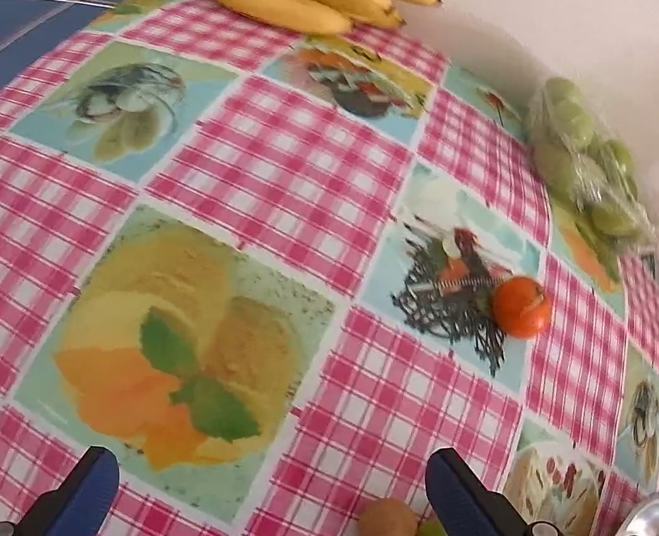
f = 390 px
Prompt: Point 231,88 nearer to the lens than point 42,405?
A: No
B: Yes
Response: A

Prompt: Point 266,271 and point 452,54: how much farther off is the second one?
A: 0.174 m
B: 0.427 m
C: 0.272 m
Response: A

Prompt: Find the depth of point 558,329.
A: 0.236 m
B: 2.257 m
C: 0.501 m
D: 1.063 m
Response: A

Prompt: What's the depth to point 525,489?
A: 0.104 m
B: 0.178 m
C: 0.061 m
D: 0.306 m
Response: B

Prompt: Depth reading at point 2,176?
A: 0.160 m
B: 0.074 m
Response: A

